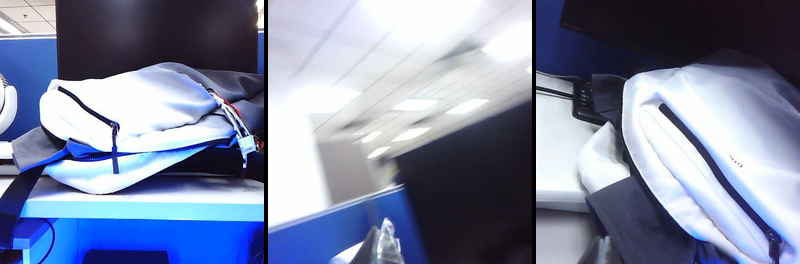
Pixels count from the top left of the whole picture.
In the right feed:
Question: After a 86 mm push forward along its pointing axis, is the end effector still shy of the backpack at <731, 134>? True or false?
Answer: True

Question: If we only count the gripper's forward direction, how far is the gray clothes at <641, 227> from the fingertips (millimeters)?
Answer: Roughly 127 mm

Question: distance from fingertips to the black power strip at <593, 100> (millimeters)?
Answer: Roughly 345 mm

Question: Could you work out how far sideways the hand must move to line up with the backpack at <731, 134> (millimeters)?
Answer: 115 mm to the right

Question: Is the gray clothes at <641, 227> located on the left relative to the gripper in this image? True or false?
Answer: False

